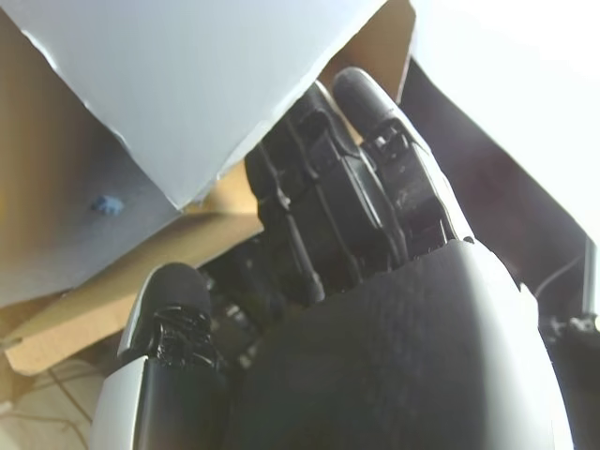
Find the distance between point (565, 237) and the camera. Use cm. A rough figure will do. It's 44 cm away.
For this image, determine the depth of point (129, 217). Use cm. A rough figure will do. Depth: 41 cm.
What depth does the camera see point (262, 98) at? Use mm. Maybe 115 mm.
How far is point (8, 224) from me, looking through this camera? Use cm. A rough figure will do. Approximately 28 cm.
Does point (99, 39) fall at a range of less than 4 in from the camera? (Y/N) N.
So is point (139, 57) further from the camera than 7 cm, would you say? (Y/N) Y.
